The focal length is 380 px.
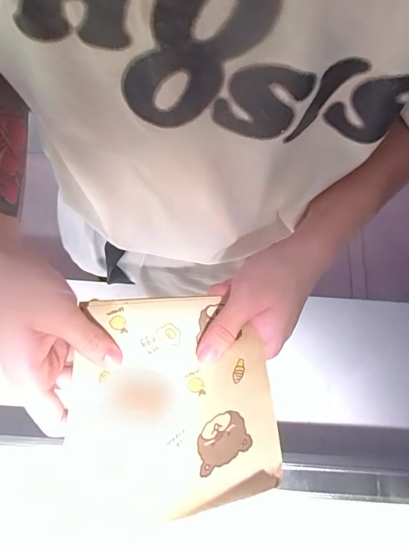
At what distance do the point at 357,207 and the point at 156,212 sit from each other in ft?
0.54

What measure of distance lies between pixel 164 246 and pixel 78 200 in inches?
3.60

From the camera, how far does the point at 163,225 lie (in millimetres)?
337

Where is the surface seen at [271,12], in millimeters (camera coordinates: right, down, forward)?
(31, -121, 168)

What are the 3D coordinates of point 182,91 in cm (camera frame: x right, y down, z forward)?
(-1.3, -10.5, 21.4)

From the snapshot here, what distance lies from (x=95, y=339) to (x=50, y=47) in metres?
0.18

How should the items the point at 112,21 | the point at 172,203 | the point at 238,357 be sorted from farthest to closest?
the point at 172,203 → the point at 238,357 → the point at 112,21

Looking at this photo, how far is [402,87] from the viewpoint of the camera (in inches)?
8.07

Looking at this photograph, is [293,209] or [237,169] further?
[293,209]

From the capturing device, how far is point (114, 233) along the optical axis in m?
0.35

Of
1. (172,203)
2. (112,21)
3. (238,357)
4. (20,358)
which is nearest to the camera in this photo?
(112,21)

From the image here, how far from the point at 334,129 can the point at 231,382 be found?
0.611ft

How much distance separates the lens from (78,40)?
0.637ft

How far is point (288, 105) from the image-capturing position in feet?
0.70

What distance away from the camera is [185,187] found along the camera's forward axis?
301 millimetres

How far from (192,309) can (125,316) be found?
1.98 inches

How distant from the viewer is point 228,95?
0.721ft

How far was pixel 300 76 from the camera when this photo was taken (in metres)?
0.19

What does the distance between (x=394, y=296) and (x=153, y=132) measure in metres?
1.87

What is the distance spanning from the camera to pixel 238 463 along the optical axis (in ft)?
0.77

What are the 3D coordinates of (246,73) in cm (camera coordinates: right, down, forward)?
(2.3, -11.0, 20.2)

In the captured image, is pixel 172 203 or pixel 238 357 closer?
pixel 238 357
